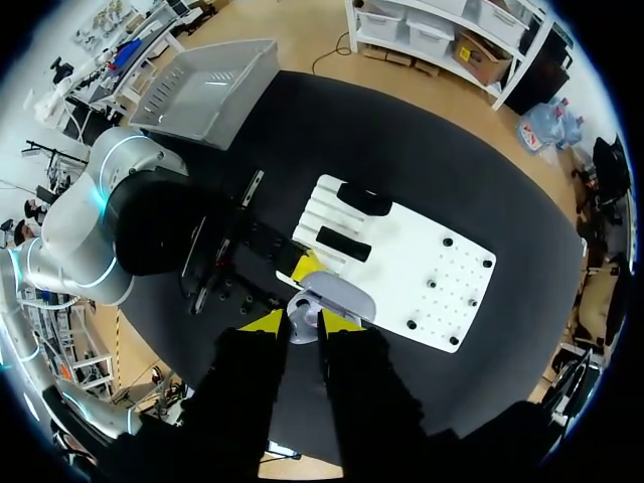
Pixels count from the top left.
* **the spot at <148, 337> camera distance:** 344 millimeters
* **the spot at <175, 379> vs the case seen at <337, 294> nearer:** The case seen at <337, 294>
* **camera depth of the spot at <206, 311>:** 311 millimeters
